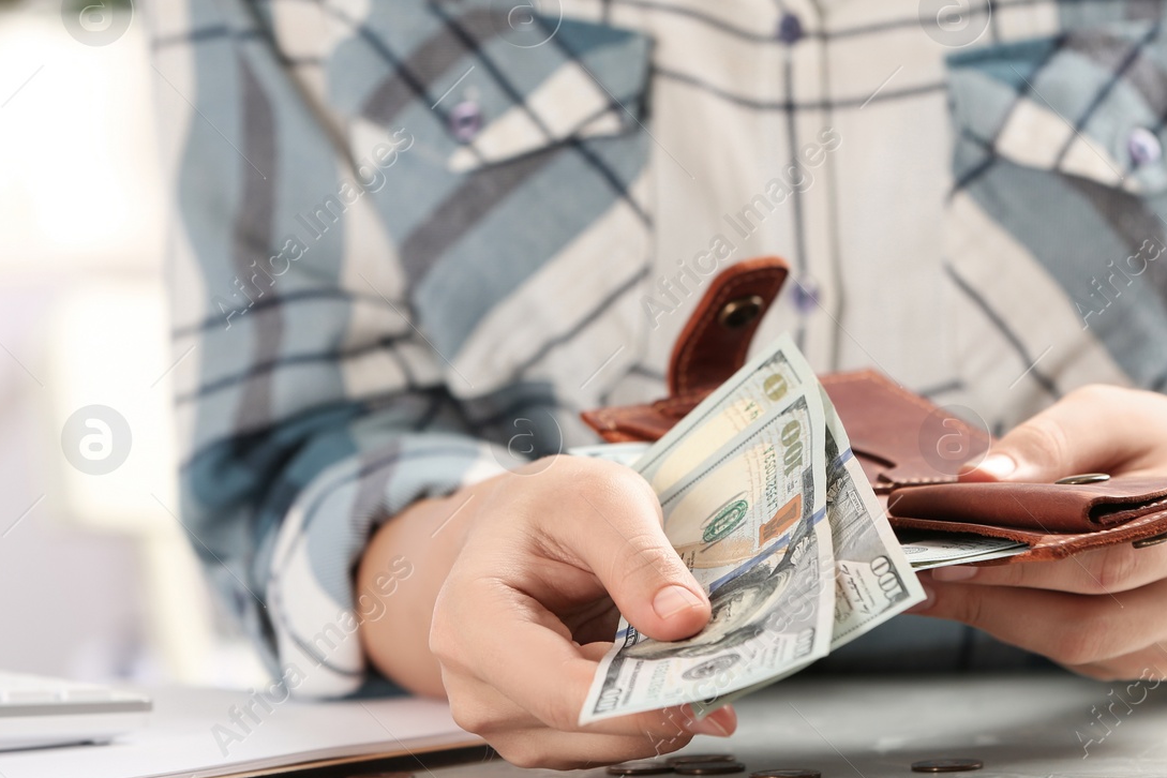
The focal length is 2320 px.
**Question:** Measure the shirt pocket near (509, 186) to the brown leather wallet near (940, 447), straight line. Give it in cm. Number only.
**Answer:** 28.6

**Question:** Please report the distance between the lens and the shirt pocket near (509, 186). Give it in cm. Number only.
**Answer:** 92.8

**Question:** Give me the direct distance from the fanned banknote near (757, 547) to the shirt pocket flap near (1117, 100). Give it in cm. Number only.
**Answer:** 35.2

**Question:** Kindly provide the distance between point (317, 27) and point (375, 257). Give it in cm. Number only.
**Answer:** 10.3

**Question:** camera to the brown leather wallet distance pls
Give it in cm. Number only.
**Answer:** 70.1

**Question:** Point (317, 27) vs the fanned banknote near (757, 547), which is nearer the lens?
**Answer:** fanned banknote near (757, 547)

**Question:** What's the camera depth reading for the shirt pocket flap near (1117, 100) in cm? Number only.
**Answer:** 90.6

